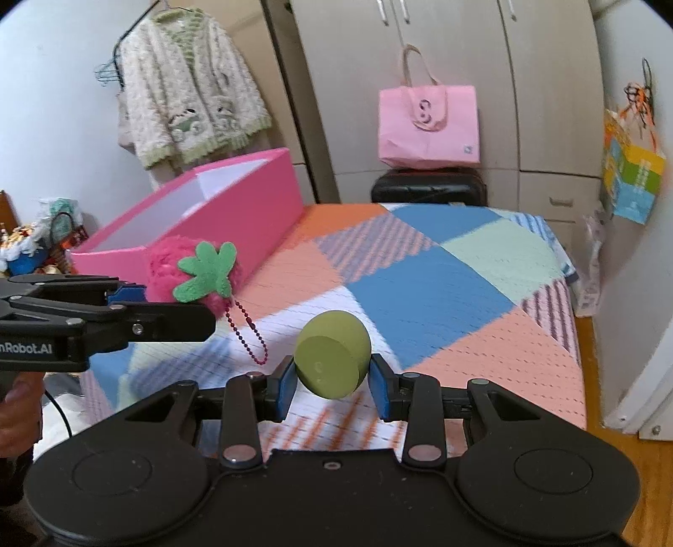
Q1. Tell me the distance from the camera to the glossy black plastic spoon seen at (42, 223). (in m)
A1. The camera can't see the glossy black plastic spoon from here.

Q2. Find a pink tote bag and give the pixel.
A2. (429, 126)

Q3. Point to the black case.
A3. (429, 189)

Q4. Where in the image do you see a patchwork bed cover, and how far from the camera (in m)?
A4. (421, 286), 0.289m

